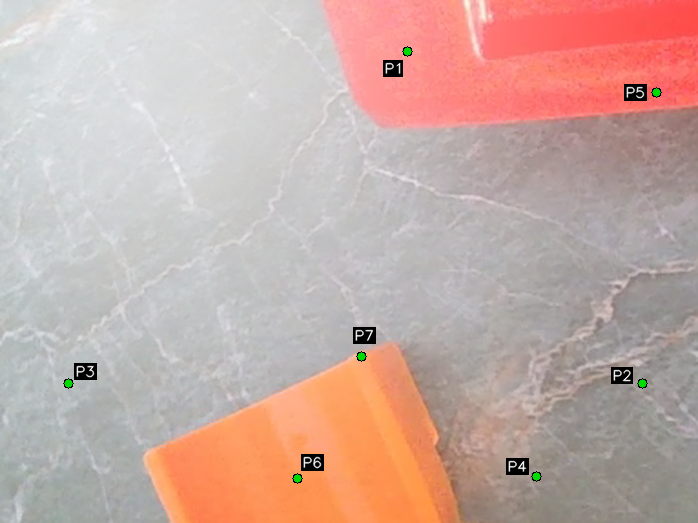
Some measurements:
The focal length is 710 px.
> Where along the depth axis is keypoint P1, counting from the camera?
7.2cm
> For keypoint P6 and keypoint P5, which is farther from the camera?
Keypoint P6
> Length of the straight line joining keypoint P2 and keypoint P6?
4.8cm
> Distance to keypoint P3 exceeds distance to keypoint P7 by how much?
3.7cm
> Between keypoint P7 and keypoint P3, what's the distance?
6.1cm
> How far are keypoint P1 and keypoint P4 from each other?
6.0cm
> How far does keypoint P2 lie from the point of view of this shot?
9.3cm
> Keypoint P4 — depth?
9.7cm
